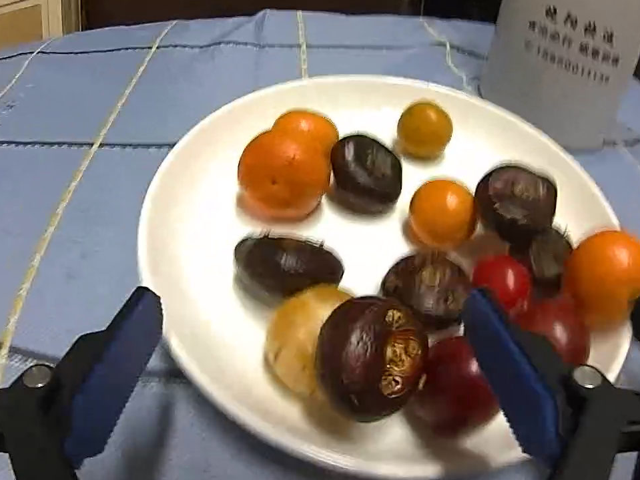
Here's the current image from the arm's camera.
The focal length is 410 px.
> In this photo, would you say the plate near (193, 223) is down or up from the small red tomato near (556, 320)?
up
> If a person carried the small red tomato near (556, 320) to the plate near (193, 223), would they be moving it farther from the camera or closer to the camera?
farther
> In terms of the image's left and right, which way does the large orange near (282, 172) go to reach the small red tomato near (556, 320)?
right
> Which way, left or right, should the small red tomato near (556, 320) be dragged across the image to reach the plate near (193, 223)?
left
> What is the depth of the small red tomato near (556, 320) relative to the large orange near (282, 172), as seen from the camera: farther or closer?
closer
